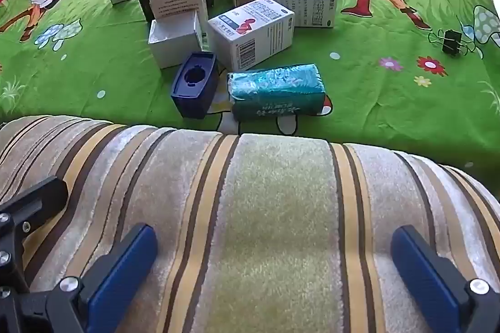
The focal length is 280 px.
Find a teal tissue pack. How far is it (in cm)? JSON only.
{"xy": [276, 90], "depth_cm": 19.4}
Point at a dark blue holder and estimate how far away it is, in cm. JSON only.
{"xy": [196, 85], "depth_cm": 20.2}
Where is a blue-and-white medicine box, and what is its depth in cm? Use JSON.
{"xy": [252, 33], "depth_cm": 21.1}
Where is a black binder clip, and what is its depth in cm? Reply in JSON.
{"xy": [453, 42], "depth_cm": 25.3}
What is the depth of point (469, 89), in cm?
23.4
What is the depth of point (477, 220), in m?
0.117
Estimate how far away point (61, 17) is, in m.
0.316
